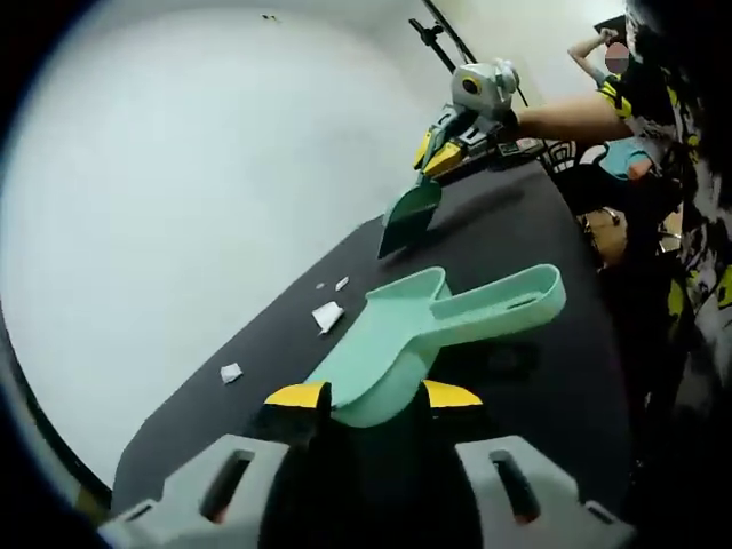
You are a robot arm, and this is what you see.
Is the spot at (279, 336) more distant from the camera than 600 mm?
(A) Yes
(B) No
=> B
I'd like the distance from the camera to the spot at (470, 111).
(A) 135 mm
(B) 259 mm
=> B
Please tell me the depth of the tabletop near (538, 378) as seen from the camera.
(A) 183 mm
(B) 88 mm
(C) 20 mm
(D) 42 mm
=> B
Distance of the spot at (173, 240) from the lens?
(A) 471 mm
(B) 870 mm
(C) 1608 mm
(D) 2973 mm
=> A
